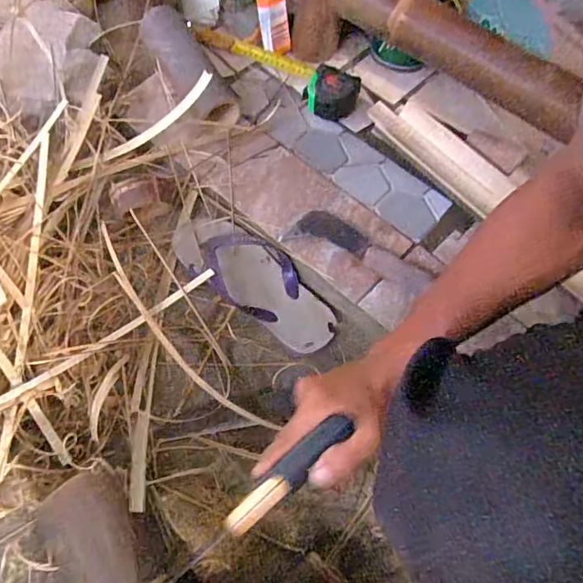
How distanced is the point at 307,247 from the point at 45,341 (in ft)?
1.189

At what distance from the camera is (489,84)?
67.8 centimetres

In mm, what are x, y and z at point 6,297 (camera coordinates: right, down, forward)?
(-351, 8, 552)

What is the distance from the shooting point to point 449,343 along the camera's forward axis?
46.3 centimetres

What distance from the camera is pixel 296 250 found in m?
0.664

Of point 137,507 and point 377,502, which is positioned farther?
point 377,502

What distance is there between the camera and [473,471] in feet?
1.429

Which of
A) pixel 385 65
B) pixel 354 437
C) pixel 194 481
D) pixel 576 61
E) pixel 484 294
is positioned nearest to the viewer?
pixel 354 437

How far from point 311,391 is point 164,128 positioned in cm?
43.6

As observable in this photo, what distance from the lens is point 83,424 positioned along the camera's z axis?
54.1 centimetres

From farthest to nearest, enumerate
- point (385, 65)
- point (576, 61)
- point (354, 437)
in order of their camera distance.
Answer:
point (385, 65) → point (576, 61) → point (354, 437)

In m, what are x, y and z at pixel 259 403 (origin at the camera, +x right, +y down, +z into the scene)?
(-0.042, 0.137, 0.594)

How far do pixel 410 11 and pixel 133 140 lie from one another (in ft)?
1.373

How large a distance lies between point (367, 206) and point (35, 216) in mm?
458

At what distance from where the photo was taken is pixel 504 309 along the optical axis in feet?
1.513

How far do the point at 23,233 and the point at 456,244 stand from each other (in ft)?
1.932

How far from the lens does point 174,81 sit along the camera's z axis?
2.426 feet

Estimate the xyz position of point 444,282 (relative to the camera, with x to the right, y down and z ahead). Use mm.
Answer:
(142, -9, 483)

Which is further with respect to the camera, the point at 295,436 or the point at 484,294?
the point at 484,294

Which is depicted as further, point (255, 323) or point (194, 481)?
point (255, 323)

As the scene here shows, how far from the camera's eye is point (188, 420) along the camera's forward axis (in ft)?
1.875

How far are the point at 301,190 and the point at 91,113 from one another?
0.319 meters

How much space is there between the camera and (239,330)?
25.14 inches
